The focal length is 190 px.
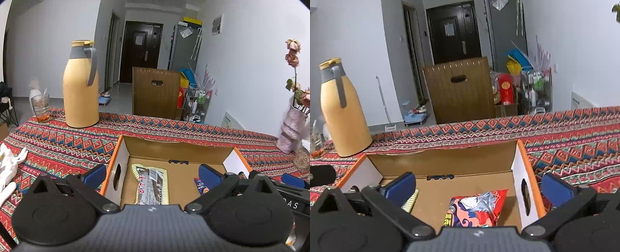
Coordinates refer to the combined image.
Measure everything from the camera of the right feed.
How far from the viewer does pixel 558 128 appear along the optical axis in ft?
1.60

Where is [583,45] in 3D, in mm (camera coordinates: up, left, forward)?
(540, -765, 1023)

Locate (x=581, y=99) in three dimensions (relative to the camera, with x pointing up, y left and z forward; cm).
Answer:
(18.9, -81.5, 118.5)

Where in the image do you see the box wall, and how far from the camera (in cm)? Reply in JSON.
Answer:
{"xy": [527, 190], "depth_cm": 24.6}

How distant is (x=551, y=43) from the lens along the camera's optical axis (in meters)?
1.61

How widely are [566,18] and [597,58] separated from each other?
0.51 m

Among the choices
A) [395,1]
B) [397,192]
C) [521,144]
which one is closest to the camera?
[397,192]

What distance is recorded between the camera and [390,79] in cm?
259.9

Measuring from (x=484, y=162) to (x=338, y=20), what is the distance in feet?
10.71

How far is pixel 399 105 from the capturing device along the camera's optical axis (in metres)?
2.77

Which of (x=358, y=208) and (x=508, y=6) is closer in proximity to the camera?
(x=358, y=208)

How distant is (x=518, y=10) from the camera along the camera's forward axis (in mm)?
2461

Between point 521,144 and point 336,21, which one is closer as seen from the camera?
point 521,144

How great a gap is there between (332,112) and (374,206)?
0.56 m

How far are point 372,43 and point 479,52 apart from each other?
2732mm

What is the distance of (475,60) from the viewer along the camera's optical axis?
3.669ft

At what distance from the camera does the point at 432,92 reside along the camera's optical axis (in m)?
1.09

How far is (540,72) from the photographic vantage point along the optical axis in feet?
5.66
